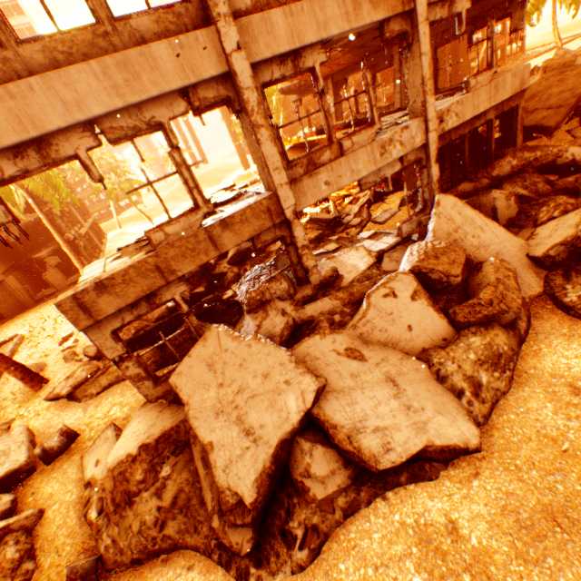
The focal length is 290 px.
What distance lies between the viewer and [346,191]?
15.5 m

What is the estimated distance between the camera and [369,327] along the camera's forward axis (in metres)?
6.54

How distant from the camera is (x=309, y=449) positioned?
15.5 feet

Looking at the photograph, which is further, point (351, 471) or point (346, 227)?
point (346, 227)

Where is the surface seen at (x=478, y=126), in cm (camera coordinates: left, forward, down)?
(-618, 953, -538)

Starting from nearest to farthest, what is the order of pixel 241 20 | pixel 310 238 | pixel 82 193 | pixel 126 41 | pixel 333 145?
pixel 126 41
pixel 241 20
pixel 333 145
pixel 310 238
pixel 82 193

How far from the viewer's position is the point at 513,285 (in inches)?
236

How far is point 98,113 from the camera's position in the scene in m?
4.71

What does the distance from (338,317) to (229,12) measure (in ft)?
20.8

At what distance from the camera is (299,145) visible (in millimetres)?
21641

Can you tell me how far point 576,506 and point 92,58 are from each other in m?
9.53

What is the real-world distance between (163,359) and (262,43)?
883cm

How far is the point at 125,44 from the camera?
4.71m

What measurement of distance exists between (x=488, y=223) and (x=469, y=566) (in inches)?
284

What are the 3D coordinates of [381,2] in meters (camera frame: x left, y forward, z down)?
(-2.03, 6.47, -6.42)

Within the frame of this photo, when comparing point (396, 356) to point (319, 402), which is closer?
point (319, 402)

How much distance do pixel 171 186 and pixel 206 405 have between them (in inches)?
3197

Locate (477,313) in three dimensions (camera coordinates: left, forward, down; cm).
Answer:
(-387, 599, 48)

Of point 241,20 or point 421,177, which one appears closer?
point 241,20

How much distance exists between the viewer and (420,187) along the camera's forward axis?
29.7 feet

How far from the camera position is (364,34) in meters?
10.8

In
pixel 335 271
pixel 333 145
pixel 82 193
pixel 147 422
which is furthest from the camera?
pixel 82 193

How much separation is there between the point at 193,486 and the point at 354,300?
528 cm
